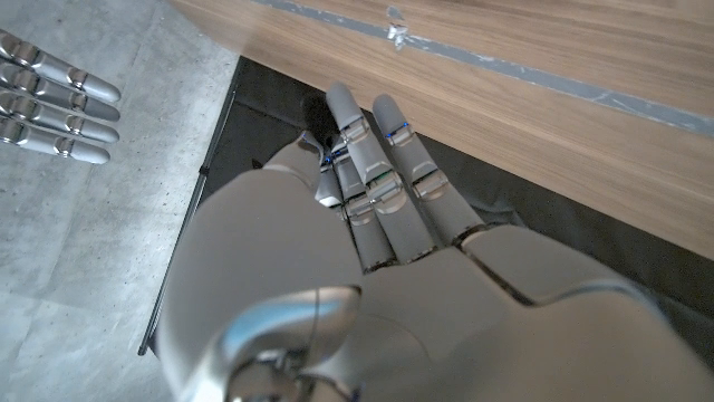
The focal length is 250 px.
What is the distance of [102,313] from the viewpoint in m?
0.778

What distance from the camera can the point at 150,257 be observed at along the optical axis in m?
0.832

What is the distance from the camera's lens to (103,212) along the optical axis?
2.183 feet

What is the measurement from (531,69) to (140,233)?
0.999 m

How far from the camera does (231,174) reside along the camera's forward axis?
2.363ft

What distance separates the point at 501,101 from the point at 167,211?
94.7 cm

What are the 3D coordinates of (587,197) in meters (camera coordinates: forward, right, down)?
(0.369, 0.350, -0.014)

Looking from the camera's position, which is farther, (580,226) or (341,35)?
(580,226)

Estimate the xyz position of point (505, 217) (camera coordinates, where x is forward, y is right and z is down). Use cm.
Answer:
(44.0, 27.3, 1.6)

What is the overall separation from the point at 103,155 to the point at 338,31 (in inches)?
11.34

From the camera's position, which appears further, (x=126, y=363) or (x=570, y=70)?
(x=126, y=363)

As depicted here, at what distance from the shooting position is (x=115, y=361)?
35.25 inches

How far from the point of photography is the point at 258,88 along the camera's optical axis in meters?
0.696

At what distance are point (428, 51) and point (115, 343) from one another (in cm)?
123.1

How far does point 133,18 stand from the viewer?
556 millimetres

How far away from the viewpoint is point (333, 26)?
12.18 inches

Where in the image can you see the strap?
(316, 117)

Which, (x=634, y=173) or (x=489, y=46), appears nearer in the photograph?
(x=489, y=46)
